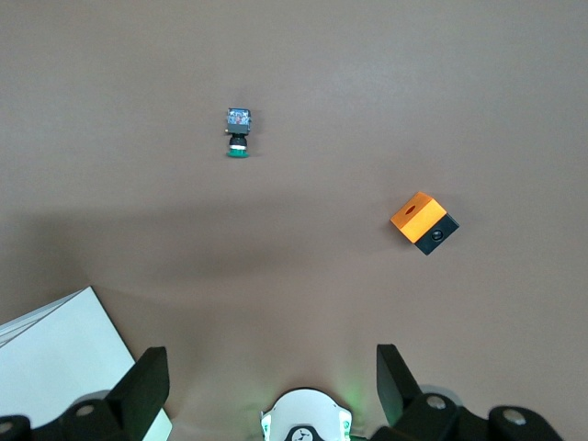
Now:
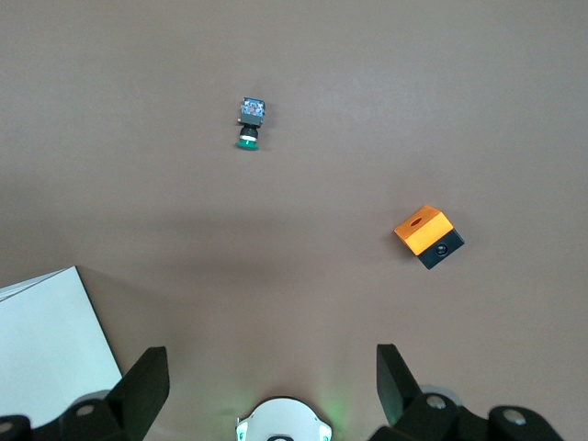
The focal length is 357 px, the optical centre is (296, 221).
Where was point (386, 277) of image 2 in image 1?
[388, 265]
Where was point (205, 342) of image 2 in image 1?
[221, 344]
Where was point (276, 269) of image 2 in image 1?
[280, 269]
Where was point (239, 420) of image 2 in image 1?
[262, 413]
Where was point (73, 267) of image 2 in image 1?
[88, 288]
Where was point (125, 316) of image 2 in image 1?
[143, 328]
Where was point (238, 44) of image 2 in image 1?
[217, 56]
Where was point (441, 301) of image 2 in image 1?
[444, 283]
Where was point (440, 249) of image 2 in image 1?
[436, 234]
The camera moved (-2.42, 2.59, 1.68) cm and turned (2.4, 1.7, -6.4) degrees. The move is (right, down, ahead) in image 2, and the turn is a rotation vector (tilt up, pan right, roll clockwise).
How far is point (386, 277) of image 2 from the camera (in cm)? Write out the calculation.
In image 1: (388, 265)
Lens distortion: small
With the camera's turn undone = (388, 265) rotated by (-2.4, -1.7, 6.4) degrees = (371, 289)
Disparity in x = 371 - 386 = -15 px
Pixels from centre = 371 - 296 = 75 px
Depth = (focal length · move right - pixels from centre · move ahead) / disparity = (357 · (-2.42) - 75 · 1.68) / (-15) = (-863.94 - 126) / (-15) = -989.94 / (-15) = 66.0 cm
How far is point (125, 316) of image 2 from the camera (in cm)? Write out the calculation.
In image 1: (143, 328)
Lens distortion: small
With the camera's turn undone = (143, 328) rotated by (-2.4, -1.7, 6.4) degrees = (116, 327)
Disparity in y = 327 - 316 = 11 px
Pixels from centre = 327 - 221 = 106 px
Depth = (focal length · move down - pixels from centre · move ahead) / disparity = (357 · 2.59 - 106 · 1.68) / 11 = (924.63 - 178.08) / 11 = 746.55 / 11 = 67.9 cm
